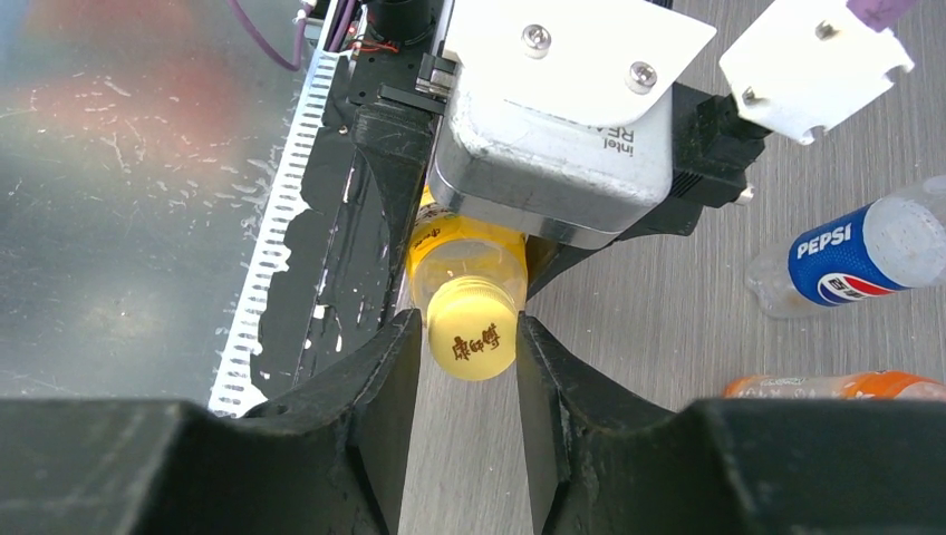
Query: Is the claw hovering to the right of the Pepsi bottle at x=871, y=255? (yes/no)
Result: no
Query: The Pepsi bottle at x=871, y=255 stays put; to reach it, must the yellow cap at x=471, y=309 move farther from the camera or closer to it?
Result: farther
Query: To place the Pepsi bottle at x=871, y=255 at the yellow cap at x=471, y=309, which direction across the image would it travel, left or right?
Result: left
